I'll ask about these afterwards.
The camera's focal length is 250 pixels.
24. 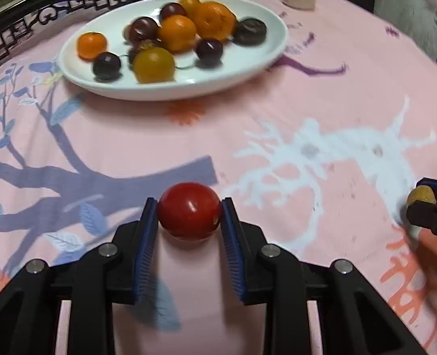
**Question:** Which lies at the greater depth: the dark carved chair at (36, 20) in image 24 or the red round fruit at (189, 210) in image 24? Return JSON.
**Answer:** {"value": "dark carved chair"}

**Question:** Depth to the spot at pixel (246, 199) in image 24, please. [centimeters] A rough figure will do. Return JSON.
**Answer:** {"value_cm": 15}

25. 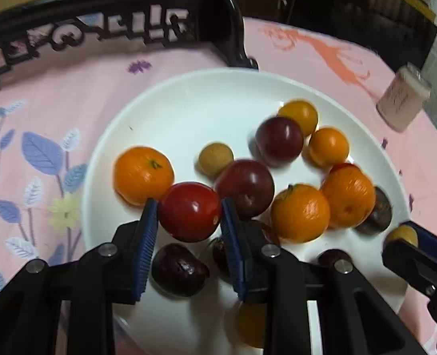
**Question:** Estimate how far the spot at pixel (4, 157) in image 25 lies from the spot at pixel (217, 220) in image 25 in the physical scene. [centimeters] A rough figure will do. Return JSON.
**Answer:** {"value_cm": 17}

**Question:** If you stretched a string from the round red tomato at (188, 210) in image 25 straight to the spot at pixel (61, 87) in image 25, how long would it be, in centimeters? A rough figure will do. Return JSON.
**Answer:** {"value_cm": 19}

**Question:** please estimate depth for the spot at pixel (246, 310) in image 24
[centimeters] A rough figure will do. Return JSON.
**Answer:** {"value_cm": 12}

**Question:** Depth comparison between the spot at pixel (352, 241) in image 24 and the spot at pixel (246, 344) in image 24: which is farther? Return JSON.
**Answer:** {"value": "spot at pixel (352, 241) in image 24"}

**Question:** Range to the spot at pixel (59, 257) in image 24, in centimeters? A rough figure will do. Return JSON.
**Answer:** {"value_cm": 12}

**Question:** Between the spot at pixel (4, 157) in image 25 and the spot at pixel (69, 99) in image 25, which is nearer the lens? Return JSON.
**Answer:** {"value": "spot at pixel (4, 157) in image 25"}

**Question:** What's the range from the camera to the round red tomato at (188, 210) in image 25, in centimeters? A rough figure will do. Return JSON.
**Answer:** {"value_cm": 11}

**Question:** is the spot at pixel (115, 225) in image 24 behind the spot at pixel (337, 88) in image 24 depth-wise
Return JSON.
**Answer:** {"value": false}

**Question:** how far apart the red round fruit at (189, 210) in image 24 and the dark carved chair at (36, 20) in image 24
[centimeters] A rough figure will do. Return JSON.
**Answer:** {"value_cm": 40}

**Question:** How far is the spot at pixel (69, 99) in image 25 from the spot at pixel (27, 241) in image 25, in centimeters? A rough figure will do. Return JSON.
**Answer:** {"value_cm": 14}

